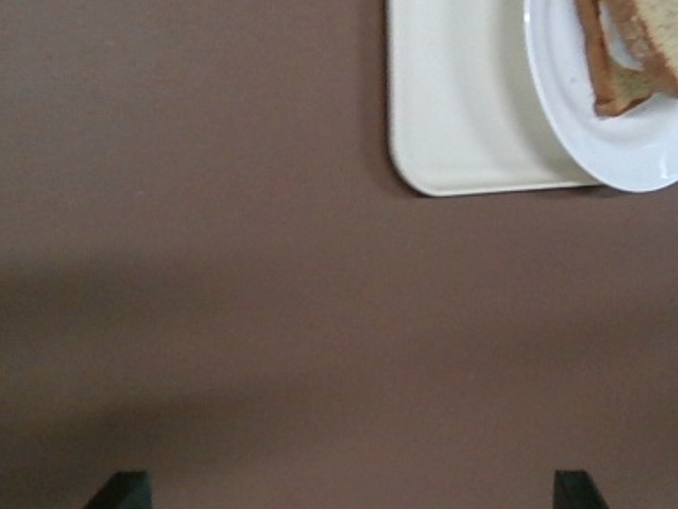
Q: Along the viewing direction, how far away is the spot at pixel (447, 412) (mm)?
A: 441 millimeters.
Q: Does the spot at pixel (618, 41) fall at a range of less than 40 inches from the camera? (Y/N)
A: Y.
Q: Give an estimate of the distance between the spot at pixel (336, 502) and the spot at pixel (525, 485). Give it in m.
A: 0.153 meters.
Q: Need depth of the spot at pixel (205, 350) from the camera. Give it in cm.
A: 36.1 centimeters.
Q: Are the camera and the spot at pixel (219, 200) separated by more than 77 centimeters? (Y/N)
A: N.
